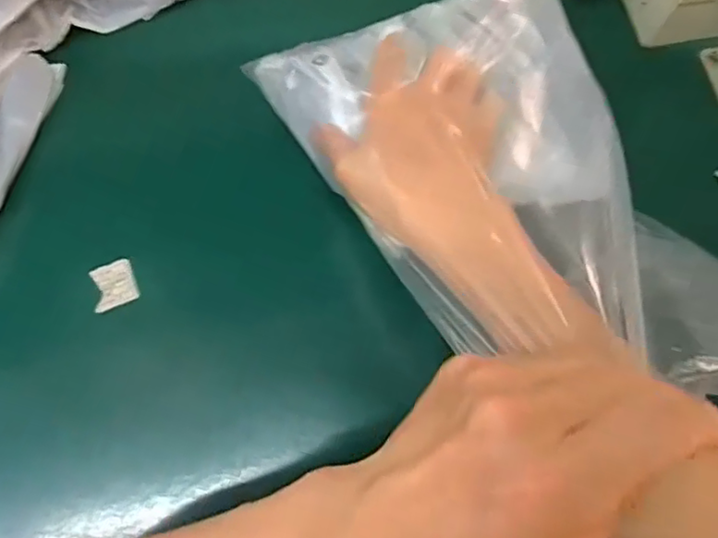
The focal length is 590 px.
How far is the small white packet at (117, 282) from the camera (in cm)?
39.3
